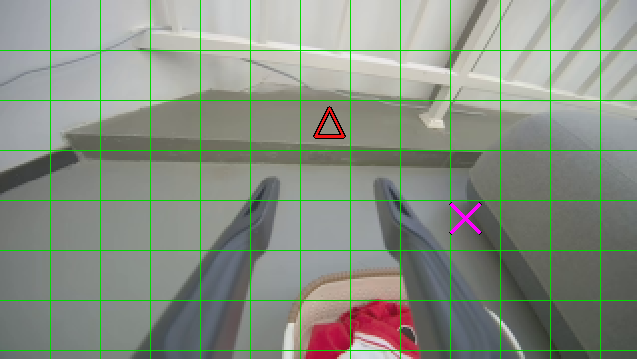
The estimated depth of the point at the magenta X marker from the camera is 62.0 cm.
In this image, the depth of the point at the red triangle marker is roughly 69.8 cm.
